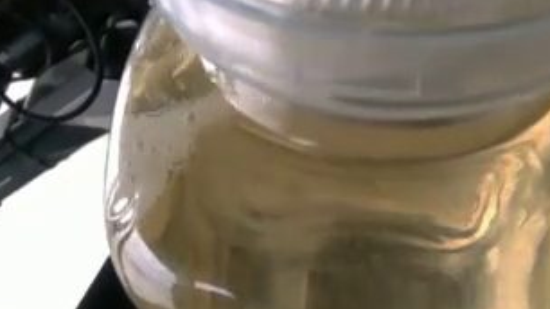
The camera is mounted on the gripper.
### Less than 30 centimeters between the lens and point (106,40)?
no

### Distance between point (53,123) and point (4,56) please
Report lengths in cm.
My estimate is 6.4 centimeters.

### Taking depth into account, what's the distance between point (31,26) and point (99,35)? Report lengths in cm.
Estimated: 4.8 centimeters.

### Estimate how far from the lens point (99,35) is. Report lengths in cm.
Somewhere near 45.3 centimeters.

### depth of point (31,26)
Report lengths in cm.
The depth is 44.7 centimeters.

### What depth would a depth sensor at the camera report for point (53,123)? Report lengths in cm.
It's 49.3 centimeters away.

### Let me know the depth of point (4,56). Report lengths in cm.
I'd estimate 45.5 centimeters.

